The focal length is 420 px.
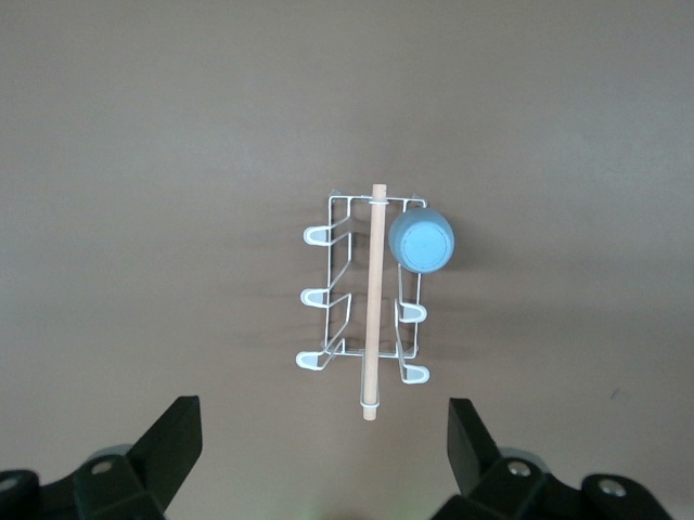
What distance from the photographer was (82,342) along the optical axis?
647 mm

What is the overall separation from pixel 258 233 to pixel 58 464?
1.699ft

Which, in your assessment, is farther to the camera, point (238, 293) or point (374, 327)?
point (238, 293)

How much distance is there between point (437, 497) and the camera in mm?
653

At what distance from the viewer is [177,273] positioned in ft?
2.03

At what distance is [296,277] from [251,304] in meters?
0.08

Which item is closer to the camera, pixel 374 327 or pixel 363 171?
pixel 374 327

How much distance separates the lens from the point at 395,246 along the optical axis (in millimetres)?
457

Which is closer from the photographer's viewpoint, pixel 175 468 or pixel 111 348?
pixel 175 468

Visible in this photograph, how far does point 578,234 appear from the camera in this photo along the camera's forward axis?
574mm

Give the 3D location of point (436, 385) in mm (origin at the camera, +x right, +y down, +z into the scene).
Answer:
(128, 179, 623)

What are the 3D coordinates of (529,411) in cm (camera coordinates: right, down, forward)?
(26.6, 21.8, 62.0)

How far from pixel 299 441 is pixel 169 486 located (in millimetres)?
569

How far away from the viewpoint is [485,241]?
58.4 centimetres

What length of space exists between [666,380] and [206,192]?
713 millimetres

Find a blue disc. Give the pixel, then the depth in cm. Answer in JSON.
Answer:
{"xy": [421, 241], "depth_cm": 43.2}

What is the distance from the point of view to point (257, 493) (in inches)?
26.49

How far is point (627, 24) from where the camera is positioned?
1.734ft
